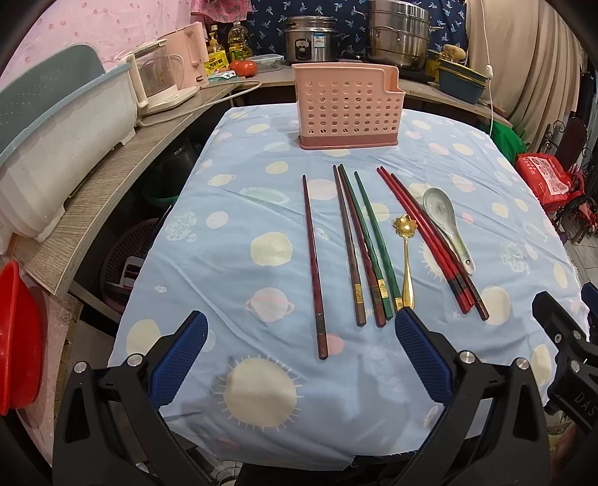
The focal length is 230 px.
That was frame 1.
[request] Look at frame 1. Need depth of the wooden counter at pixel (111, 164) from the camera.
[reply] It's 0.313 m away.
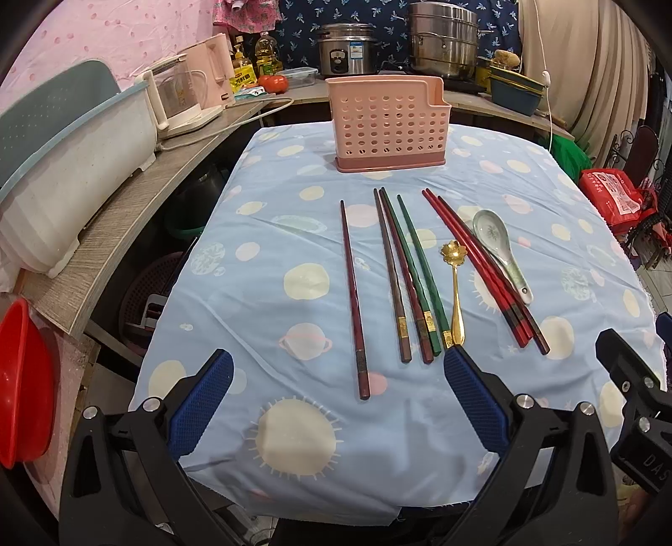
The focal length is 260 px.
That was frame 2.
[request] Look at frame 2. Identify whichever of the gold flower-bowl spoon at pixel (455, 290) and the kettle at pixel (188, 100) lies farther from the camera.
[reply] Probably the kettle.
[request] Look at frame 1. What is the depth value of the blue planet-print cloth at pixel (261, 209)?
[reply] 0.286 m.
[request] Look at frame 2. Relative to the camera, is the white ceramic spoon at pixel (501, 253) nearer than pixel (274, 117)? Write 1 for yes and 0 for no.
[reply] 1
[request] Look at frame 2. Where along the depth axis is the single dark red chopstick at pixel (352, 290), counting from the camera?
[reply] Roughly 0.240 m.
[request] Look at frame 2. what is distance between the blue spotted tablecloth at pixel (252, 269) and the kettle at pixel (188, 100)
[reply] Best guess: 0.549 m.
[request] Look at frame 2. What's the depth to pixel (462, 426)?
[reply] The depth is 0.153 m.
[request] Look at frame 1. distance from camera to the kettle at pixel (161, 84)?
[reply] Looks like 0.433 m.
